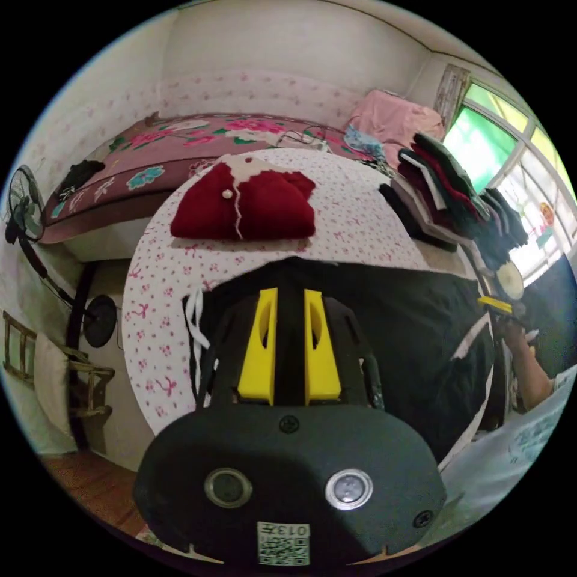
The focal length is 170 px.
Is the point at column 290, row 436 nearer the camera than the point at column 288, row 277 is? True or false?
true
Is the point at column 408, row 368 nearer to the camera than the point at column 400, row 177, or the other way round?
Pretty sure it's the point at column 408, row 368.
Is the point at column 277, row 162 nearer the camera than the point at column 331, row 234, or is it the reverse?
It's the point at column 331, row 234.
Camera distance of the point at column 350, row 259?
Somewhere near 320 millimeters.
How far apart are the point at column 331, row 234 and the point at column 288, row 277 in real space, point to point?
Roughly 163 millimeters in a straight line.
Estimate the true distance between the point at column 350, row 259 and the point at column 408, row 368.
Close to 227 millimeters.
